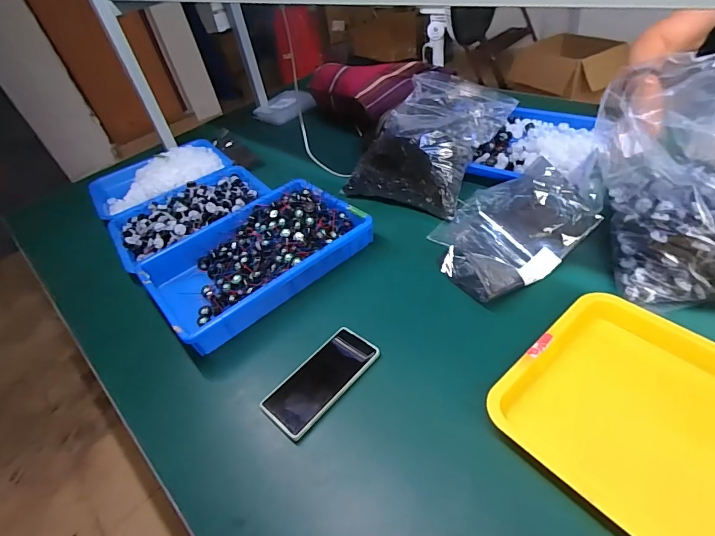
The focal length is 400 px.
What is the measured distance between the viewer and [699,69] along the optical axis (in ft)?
1.751

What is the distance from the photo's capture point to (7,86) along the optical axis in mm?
1305

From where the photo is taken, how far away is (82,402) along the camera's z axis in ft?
3.762

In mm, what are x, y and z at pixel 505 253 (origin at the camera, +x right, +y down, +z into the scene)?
(228, -22, 609)

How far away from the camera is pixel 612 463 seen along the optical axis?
17.30 inches

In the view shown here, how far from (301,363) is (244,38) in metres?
0.901

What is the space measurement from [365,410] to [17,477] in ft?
3.815

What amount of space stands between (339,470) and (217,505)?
0.139 m

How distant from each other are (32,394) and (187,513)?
942mm

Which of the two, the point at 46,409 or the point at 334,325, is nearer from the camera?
the point at 334,325

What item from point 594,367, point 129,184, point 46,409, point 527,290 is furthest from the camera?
point 46,409

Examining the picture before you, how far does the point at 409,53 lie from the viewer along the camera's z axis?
2.360 m

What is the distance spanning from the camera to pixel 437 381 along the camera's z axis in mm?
500

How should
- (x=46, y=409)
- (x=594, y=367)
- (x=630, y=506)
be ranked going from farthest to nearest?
(x=46, y=409) > (x=594, y=367) > (x=630, y=506)

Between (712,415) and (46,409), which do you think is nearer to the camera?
(712,415)

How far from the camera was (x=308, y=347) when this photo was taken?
21.86 inches

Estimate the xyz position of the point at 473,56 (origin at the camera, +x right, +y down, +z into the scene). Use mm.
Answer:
(708, -1295, 2430)

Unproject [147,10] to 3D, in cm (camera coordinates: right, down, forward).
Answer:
(-95.7, -117.8, 181.0)

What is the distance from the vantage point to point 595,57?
1.858 meters

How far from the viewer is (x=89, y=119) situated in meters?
1.667

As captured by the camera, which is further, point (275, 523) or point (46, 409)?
point (46, 409)

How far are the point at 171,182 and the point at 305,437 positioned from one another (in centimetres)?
59.2

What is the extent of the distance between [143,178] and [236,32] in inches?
19.05
